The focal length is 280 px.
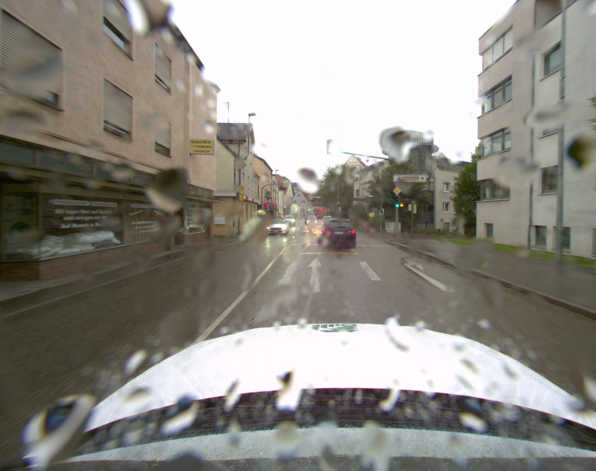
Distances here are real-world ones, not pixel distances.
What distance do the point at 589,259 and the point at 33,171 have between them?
16.5 metres

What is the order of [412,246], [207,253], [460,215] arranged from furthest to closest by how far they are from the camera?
[460,215], [412,246], [207,253]

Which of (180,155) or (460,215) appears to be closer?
(180,155)

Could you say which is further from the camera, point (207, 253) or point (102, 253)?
point (207, 253)

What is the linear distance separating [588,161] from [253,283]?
14.4 meters

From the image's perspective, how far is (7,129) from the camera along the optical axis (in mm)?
5913

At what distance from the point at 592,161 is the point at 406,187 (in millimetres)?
26850

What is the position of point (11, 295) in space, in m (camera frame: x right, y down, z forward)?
(-5.41, 1.10, 6.15)

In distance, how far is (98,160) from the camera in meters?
8.32

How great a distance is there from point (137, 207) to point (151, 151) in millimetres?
2196

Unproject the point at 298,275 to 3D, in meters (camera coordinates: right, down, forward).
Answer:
(0.06, 1.04, 7.65)

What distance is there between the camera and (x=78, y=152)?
7.60m

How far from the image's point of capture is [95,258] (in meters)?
8.98

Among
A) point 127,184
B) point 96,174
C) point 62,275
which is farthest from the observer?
point 127,184

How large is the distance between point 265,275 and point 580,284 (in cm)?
716

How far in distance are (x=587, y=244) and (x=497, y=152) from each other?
24.9 ft

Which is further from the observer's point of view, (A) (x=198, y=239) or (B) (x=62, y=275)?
(A) (x=198, y=239)

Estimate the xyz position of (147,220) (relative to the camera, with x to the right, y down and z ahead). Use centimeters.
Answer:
(-633, -68, 1287)

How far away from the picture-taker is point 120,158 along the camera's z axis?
362 inches

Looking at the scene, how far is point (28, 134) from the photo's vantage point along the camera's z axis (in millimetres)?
6318

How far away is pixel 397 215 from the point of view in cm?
3683

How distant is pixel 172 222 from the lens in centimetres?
1323

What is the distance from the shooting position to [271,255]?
1151 centimetres
